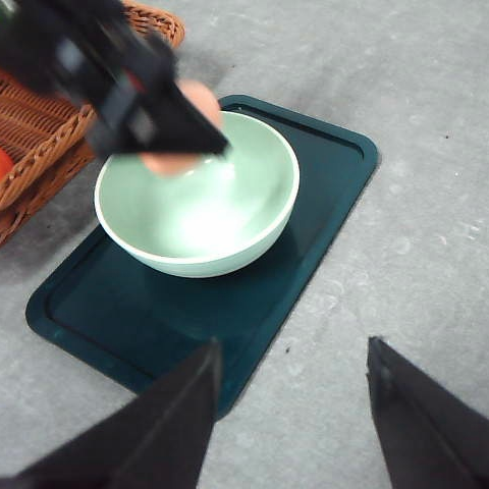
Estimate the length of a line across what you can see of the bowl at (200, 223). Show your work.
Real span ~ 12.6 cm
Edge pixels: (111, 237), (298, 164)
Apparent span = sqrt((298 - 111)**2 + (237 - 164)**2) = 201 px
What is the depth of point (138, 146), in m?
0.25
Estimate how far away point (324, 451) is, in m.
0.27
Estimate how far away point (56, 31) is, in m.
0.21
